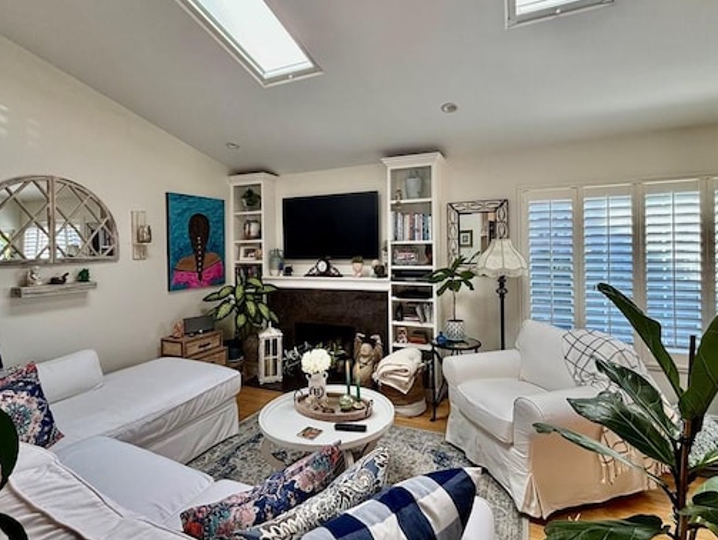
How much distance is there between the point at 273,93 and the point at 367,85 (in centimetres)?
75

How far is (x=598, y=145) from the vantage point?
3.15 m

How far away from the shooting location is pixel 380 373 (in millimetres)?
3155

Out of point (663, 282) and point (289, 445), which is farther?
point (663, 282)

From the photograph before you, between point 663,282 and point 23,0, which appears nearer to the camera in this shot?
point 23,0

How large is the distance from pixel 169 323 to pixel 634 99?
14.1 feet

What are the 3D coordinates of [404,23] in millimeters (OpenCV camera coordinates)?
(259, -1394, 2033)

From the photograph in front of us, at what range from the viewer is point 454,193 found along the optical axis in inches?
145

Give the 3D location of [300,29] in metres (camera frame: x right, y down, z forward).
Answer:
(-0.35, -1.44, 2.15)

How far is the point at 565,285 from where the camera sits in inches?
130

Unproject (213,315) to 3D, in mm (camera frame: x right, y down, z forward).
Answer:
(-1482, 442, 3880)

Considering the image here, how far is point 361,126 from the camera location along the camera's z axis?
10.4ft

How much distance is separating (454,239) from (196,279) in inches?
107

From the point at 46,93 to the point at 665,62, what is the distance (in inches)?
164

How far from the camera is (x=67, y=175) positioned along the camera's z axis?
289cm

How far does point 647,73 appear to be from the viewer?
2226 mm

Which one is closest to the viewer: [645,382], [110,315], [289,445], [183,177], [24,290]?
[645,382]

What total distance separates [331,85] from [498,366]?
2353mm

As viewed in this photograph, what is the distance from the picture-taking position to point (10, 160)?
2589 mm

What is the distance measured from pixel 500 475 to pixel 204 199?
11.9 feet

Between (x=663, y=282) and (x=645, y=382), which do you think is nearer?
(x=645, y=382)

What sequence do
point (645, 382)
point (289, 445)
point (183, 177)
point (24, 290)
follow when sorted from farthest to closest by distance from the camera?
point (183, 177) > point (24, 290) > point (289, 445) > point (645, 382)

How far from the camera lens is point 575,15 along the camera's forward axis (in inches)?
73.4
